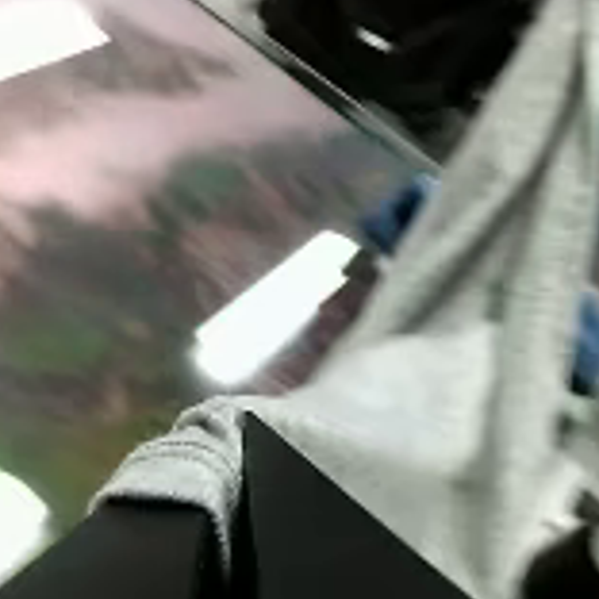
Input: Guess how far pixel (174, 163) is from the lens.
1: 20 centimetres
2: 35 centimetres
3: 62 centimetres
4: 110 centimetres
Output: 4: 110 centimetres
Input: Please estimate how far pixel (190, 220) lies from pixel (174, 163).
1: 43 centimetres
2: 10 centimetres
3: 21 centimetres
Output: 2: 10 centimetres
Input: pixel (570, 389) further than 80 centimetres from cam
1: No
2: Yes
Output: 2: Yes
Input: Is pixel (163, 405) nearer the camera than pixel (55, 163), or is it the reverse?
1: pixel (55, 163)
2: pixel (163, 405)
Output: 2: pixel (163, 405)
Input: please estimate depth for pixel (190, 220)
1: 214 centimetres
2: 103 centimetres
Output: 2: 103 centimetres
Input: In the actual world, pixel (589, 431) is how far from pixel (163, 405)?
1: 51 centimetres
2: 33 centimetres
3: 21 centimetres
Output: 1: 51 centimetres
Input: Need depth of pixel (297, 305) from the camera.
1: 100 centimetres
2: 152 centimetres
Output: 1: 100 centimetres
